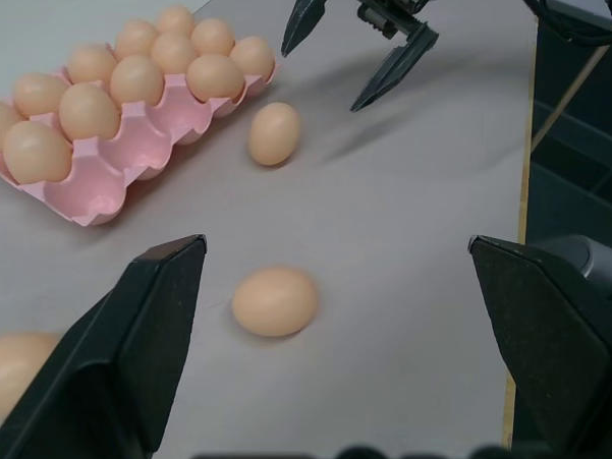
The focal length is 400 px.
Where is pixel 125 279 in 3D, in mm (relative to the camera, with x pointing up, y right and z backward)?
(-9, -33, -71)

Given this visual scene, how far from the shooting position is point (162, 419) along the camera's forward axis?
0.241ft

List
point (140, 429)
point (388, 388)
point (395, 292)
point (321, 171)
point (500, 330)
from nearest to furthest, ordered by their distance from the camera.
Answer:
point (140, 429)
point (500, 330)
point (388, 388)
point (395, 292)
point (321, 171)

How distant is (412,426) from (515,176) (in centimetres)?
22.5

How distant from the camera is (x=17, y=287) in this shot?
23.7cm

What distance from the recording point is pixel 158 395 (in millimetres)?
71

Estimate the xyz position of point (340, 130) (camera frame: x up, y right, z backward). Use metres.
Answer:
(0.085, 0.030, -0.345)

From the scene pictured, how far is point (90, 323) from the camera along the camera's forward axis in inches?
2.51

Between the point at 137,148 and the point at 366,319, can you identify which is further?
the point at 137,148

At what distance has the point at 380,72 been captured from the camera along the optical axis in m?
0.29

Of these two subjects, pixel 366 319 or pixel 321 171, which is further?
pixel 321 171

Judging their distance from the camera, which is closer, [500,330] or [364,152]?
[500,330]

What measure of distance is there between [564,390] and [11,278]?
283mm

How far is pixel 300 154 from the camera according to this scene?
0.33 m

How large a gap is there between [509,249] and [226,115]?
0.30 metres

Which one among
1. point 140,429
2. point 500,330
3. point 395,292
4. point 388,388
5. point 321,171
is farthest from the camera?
point 321,171

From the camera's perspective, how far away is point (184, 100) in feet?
1.03

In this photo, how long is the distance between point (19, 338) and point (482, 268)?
0.21 meters

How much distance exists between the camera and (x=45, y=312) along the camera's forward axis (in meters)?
0.23

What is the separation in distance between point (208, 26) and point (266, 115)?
0.403 ft

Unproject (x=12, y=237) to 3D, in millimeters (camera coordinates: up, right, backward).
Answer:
(-5, -193, -257)

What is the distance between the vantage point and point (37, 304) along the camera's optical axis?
0.760 ft

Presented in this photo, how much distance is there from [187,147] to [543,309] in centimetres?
29.5
